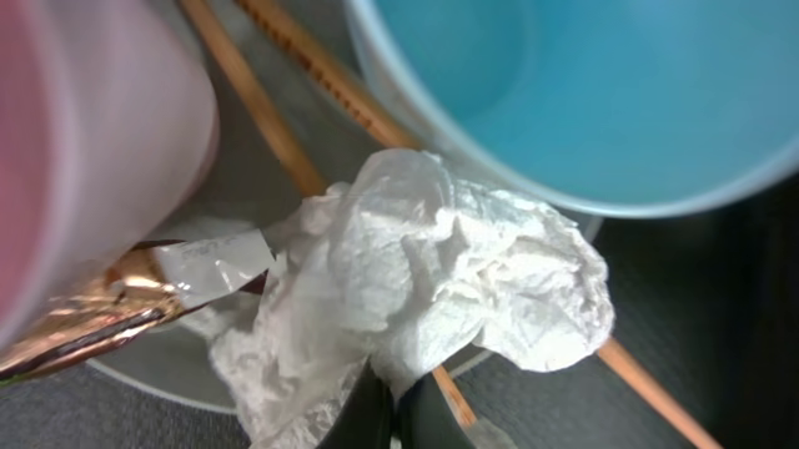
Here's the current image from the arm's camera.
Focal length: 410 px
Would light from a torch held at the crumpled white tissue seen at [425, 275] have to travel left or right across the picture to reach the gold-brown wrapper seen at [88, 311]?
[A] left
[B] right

A

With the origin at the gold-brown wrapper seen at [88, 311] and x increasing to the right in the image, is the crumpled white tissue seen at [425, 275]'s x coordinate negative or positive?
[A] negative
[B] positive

B

